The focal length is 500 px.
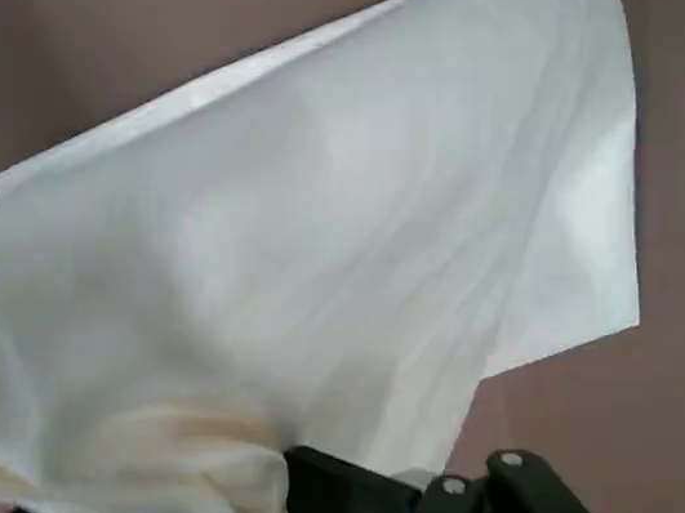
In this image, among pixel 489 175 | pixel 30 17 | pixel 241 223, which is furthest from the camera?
pixel 30 17

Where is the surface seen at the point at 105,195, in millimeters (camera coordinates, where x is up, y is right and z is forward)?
(30, -115, 238)

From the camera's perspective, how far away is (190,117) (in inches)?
10.37

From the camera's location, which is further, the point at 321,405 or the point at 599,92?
the point at 599,92

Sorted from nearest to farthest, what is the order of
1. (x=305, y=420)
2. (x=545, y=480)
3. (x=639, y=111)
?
(x=545, y=480), (x=305, y=420), (x=639, y=111)

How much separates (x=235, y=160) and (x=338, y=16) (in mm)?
123

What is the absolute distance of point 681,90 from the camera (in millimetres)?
291

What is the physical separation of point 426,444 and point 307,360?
0.083m

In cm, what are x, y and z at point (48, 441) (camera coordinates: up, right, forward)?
(-4.7, -7.5, 12.4)

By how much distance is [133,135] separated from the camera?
32.6 cm

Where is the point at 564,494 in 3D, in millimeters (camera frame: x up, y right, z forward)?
(-44, 41, 94)

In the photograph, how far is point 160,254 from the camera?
0.224m

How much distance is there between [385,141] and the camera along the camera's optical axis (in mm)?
246

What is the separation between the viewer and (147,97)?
32.8cm

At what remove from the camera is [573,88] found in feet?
0.929

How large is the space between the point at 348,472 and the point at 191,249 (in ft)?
0.478

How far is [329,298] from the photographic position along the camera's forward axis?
0.226 m

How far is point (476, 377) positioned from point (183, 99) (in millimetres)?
247

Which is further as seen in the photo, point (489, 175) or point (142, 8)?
point (142, 8)

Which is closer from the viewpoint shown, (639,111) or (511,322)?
(639,111)

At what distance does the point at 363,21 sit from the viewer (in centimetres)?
28.8

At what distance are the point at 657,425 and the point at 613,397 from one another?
0.127 ft

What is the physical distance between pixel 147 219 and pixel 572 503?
20.3 cm
